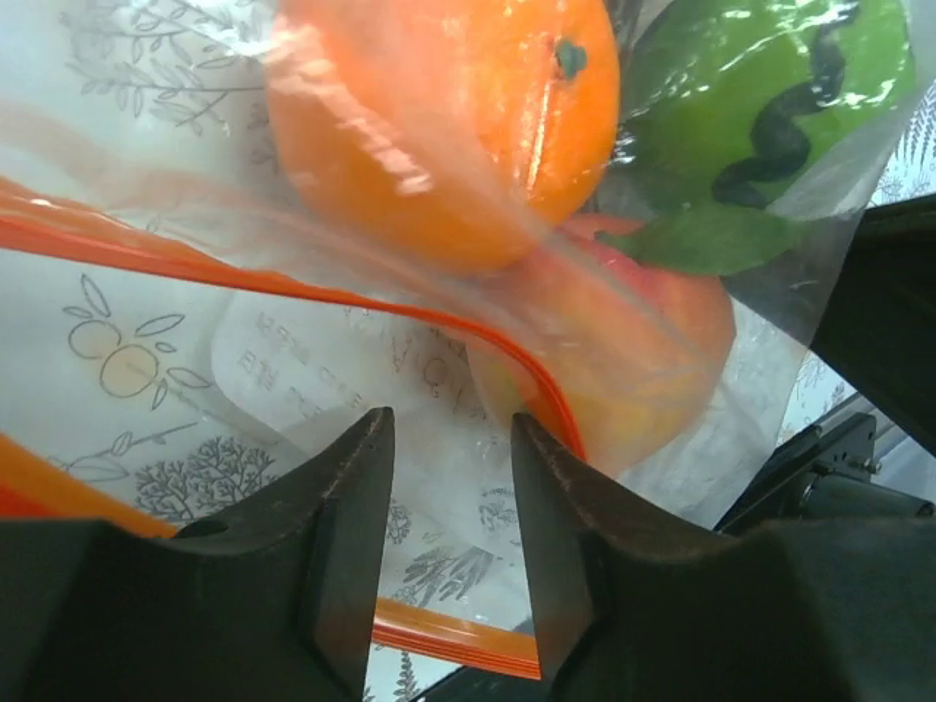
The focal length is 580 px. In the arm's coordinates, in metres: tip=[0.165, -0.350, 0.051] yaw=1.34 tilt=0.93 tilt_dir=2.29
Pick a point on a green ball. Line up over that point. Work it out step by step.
Green ball: at (742, 88)
Where the gripper would land: (388, 402)
Gap right in the picture ≈ 0.063 m
Gap up in the picture ≈ 0.086 m
Picture right, in the arm's axes = (cos(yaw), sin(yaw)) = (cos(1.34), sin(1.34)) = (0.229, 0.973)
Picture up, in the arm's axes = (-sin(yaw), cos(yaw)) = (-0.973, 0.229)
Move = gap right × picture right + gap up × picture up = 0.063 × (0.229, 0.973) + 0.086 × (-0.973, 0.229) = (-0.069, 0.081) m
Target = tip + move = (0.165, -0.350) + (-0.069, 0.081) = (0.096, -0.269) m
Length of the move = √((-0.069)² + 0.081²) = 0.106 m
Lined up before moving (within 0.02 m)? 0.106 ≥ 0.02, so no
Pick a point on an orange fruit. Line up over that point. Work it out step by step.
Orange fruit: at (427, 117)
Where the gripper would land: (388, 402)
Gap right in the picture ≈ -0.026 m, ignoring height (the point only appears right of the landing spot because of the viewpoint)
Gap up in the picture ≈ 0.067 m
Picture right, in the arm's axes = (cos(yaw), sin(yaw)) = (cos(1.34), sin(1.34)) = (0.229, 0.973)
Picture up, in the arm's axes = (-sin(yaw), cos(yaw)) = (-0.973, 0.229)
Move = gap right × picture right + gap up × picture up = -0.026 × (0.229, 0.973) + 0.067 × (-0.973, 0.229) = (-0.071, -0.010) m
Target = tip + move = (0.165, -0.350) + (-0.071, -0.010) = (0.094, -0.360) m
Length of the move = √((-0.071)² + (-0.010)²) = 0.072 m
Lined up before moving (within 0.02 m)? 0.072 ≥ 0.02, so no
